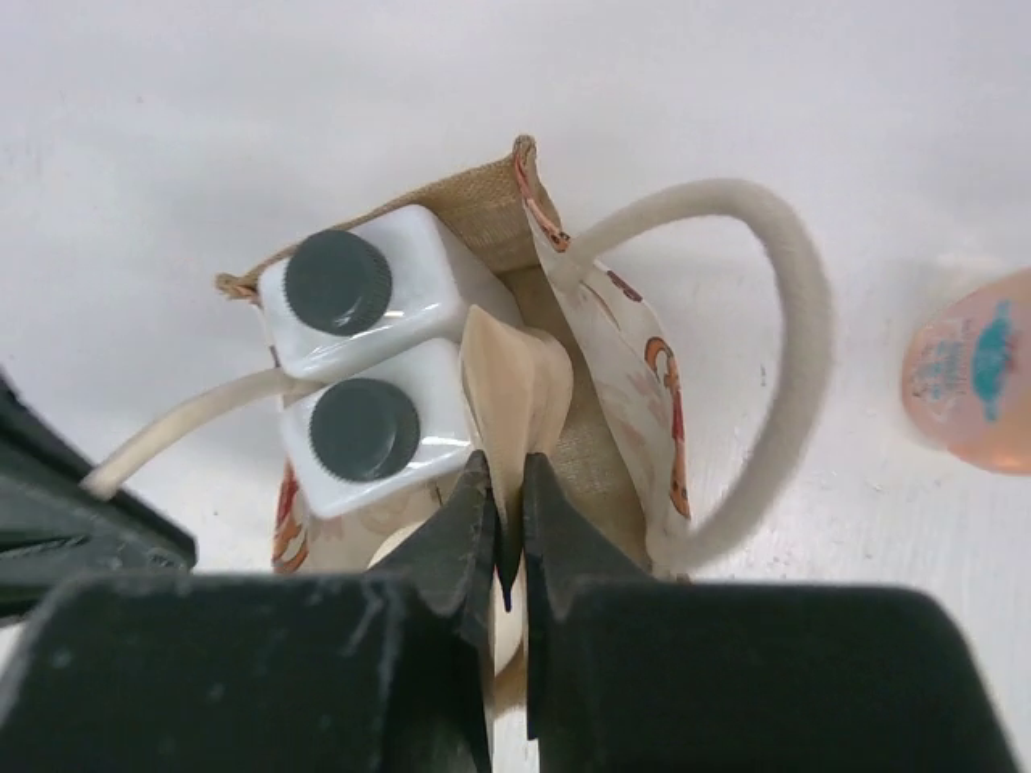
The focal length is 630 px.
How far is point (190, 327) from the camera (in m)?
0.430
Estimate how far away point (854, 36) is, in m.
0.356
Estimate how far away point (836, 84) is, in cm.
35.6
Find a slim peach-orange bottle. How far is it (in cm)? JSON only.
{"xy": [968, 358], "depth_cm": 26.4}
